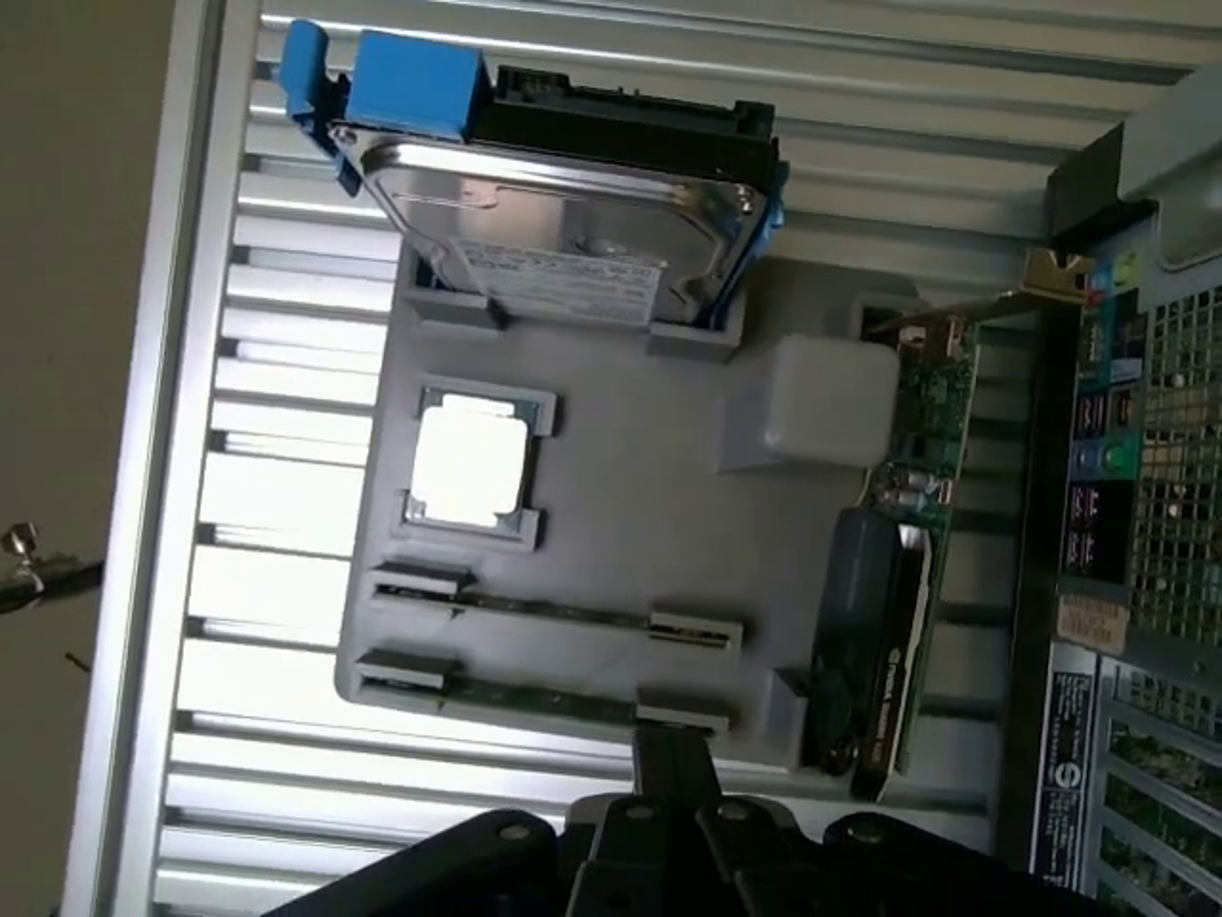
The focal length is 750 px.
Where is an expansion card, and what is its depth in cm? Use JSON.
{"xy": [898, 554], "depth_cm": 23.7}
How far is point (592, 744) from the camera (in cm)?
31.5
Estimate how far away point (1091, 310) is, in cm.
29.5
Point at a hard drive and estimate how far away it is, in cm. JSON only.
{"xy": [575, 213], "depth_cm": 18.1}
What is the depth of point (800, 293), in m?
0.317
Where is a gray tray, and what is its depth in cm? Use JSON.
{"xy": [631, 518], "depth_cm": 30.9}
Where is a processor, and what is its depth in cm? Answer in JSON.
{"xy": [472, 465], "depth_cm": 29.6}
